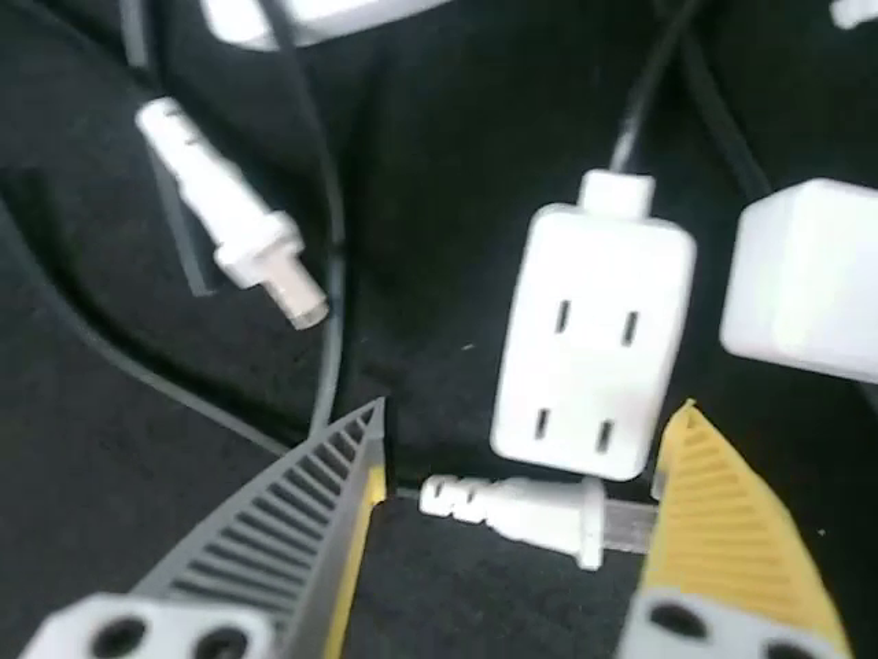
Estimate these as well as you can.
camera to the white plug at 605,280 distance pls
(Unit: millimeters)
114 mm
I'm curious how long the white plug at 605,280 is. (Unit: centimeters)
5.7 cm
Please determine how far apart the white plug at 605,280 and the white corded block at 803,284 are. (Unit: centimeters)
3.1 cm
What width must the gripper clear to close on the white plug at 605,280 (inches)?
1.2 in
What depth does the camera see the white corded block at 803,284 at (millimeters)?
104 mm
